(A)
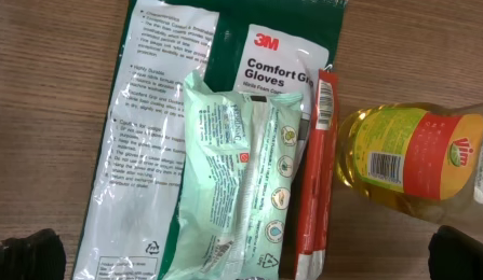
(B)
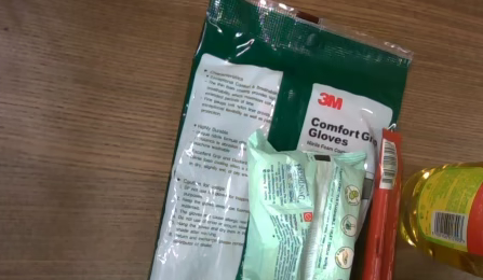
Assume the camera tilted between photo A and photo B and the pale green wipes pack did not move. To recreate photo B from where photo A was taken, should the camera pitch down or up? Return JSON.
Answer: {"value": "up"}
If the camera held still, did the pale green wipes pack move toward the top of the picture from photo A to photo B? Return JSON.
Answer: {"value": "no"}
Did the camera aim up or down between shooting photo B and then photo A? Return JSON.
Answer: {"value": "down"}
